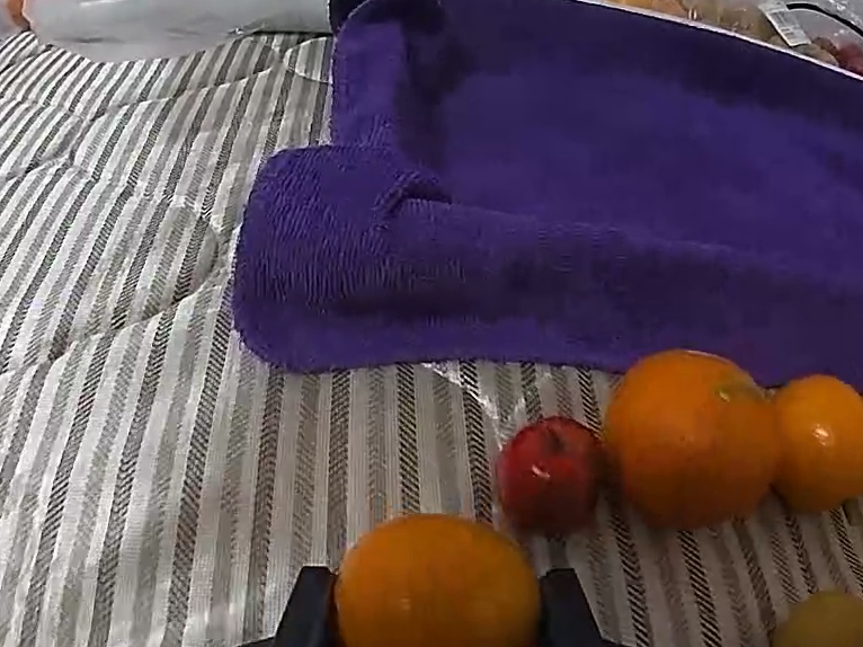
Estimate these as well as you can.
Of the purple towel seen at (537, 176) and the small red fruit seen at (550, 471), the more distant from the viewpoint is the purple towel.
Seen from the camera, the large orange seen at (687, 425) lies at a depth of 0.134 m.
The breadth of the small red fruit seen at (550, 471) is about 0.022 m.
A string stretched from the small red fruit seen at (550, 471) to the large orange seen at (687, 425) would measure 0.030 m.
